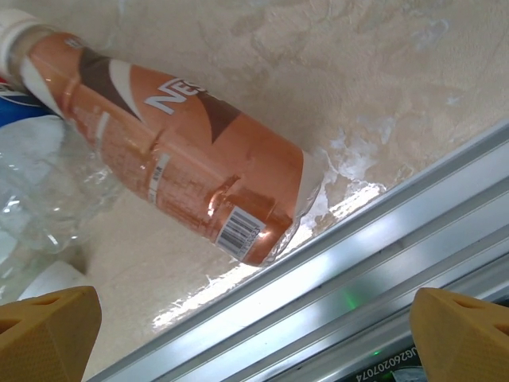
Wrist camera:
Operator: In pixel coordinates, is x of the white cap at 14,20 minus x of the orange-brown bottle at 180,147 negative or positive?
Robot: negative
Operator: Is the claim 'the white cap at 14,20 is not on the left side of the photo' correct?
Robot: no
